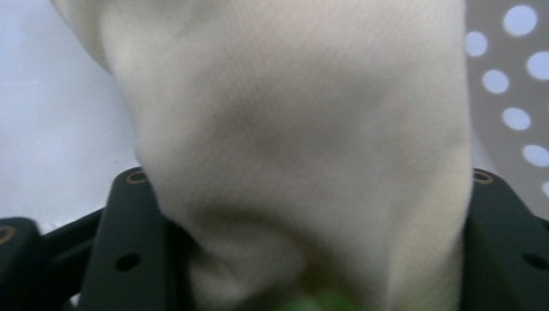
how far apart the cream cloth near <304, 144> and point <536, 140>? 9.1 cm.
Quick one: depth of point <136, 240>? 6.1 cm.
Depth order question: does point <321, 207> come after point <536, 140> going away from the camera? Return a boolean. False
